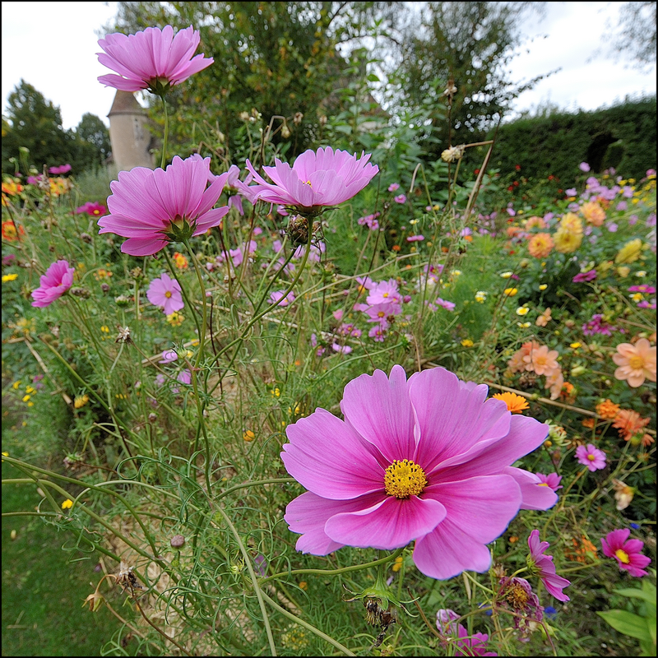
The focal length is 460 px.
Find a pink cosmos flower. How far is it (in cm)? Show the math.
Location: (412, 469)
Edges: (289, 471), (553, 491)
Size in the image = √((553 − 289)² + (491 − 471)²) = 265 px
True size ≈ 9.1 cm
Distance = focal length × true size ÷ size in the image = 460 × 9.1 ÷ 265 = 15.8 cm
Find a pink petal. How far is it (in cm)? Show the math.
Location: (386, 523)
Edges: (326, 533), (445, 512)
Size in the image = √((445 − 326)² + (533 − 512)²) = 121 px
True size ≈ 3.7 cm
Distance = focal length × true size ÷ size in the image = 460 × 3.7 ÷ 121 = 14.1 cm
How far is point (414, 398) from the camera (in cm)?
16.7
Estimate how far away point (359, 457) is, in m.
0.17
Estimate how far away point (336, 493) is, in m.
0.15
